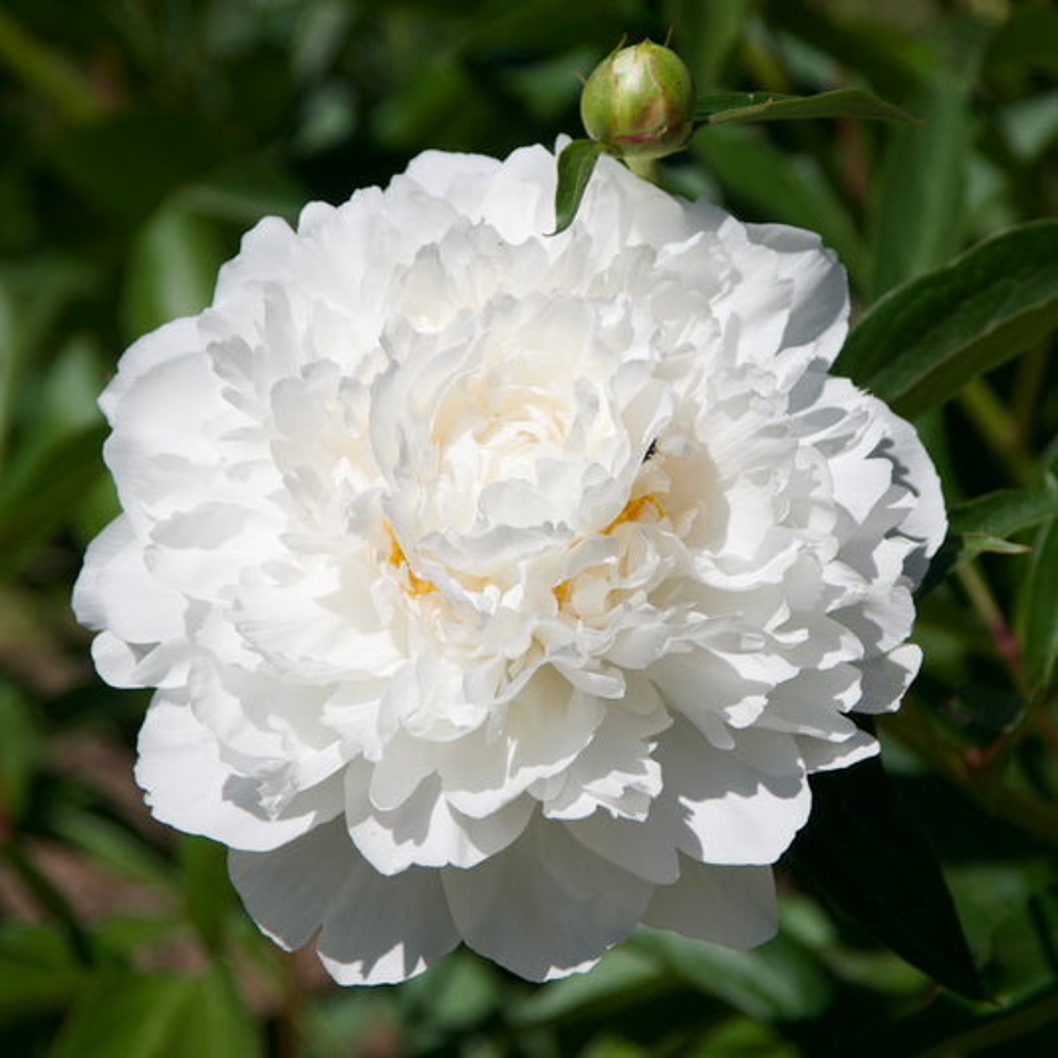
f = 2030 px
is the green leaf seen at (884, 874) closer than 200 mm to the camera no
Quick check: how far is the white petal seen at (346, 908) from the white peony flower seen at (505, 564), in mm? 75
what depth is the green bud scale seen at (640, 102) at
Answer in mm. 360
